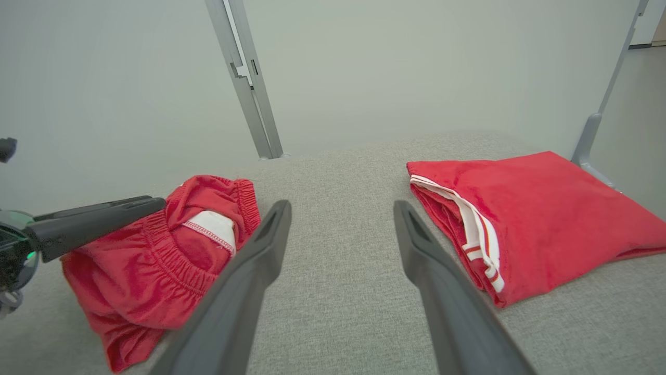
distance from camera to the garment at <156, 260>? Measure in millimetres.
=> 196 millimetres
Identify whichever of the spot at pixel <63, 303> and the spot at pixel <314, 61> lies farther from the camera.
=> The spot at pixel <314, 61>
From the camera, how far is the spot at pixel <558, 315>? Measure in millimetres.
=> 184 millimetres
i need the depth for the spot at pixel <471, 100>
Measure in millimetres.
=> 712 millimetres
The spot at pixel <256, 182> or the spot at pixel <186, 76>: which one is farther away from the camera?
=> The spot at pixel <186, 76>
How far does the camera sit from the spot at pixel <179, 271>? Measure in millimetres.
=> 195 millimetres
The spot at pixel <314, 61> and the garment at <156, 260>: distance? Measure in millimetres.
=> 586 millimetres
